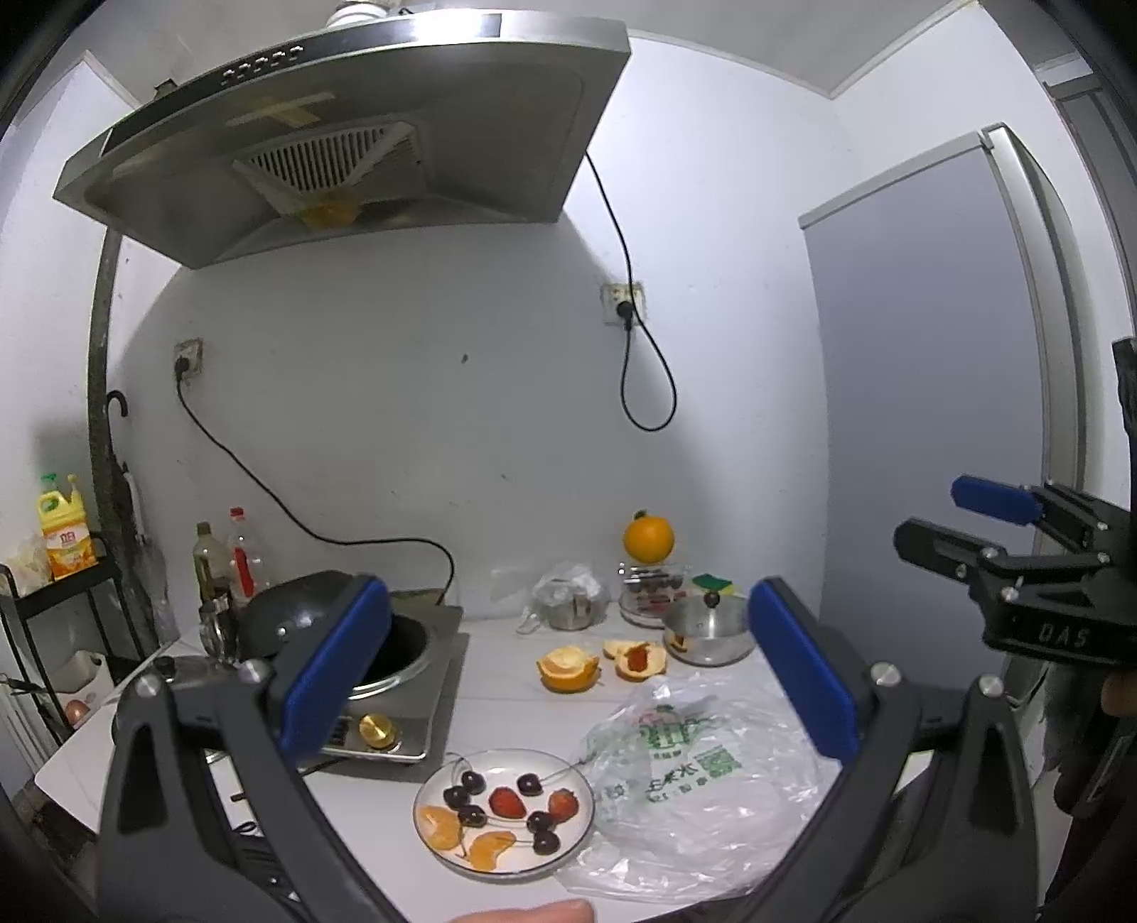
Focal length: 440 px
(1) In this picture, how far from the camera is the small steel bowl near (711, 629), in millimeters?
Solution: 628 millimeters
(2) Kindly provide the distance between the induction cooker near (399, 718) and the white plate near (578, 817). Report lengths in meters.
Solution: 0.235 meters
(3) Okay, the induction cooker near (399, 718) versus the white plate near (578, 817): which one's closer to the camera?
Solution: The white plate
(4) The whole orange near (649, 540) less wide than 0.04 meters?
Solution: No
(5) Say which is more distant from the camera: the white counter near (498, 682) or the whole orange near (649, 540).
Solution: The whole orange
